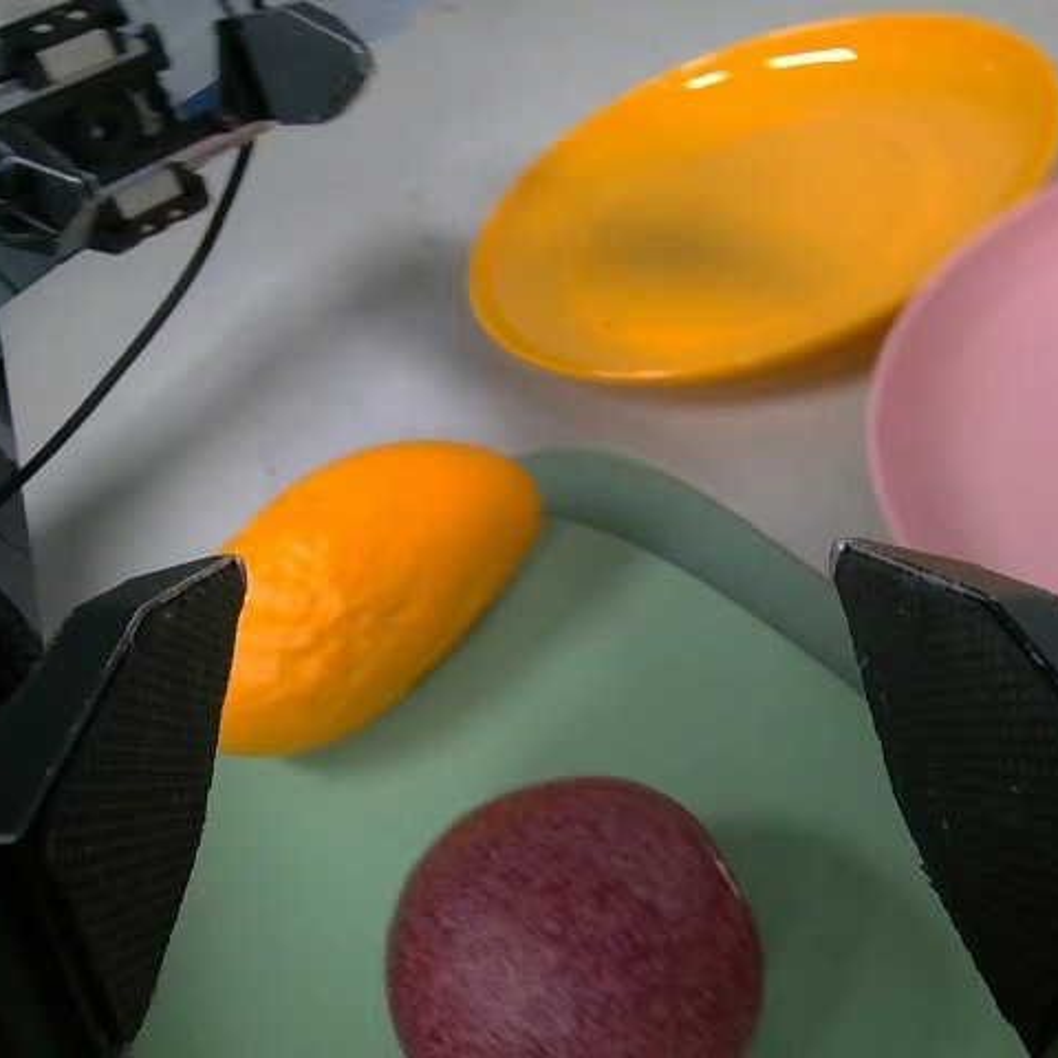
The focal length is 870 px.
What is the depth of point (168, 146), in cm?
25.3
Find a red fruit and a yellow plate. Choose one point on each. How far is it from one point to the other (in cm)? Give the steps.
Red fruit: at (574, 924), depth ≈ 13.2 cm
Yellow plate: at (757, 203), depth ≈ 31.0 cm
Offset in the image plane ≈ 19.8 cm
Depth offset = 31.0 - 13.2 = 17.8 cm
Distance = √(offset in the image plane² + depth offset²) = √(19.8² + 17.8²) = 26.6 cm
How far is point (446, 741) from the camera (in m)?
0.216
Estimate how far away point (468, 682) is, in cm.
22.4
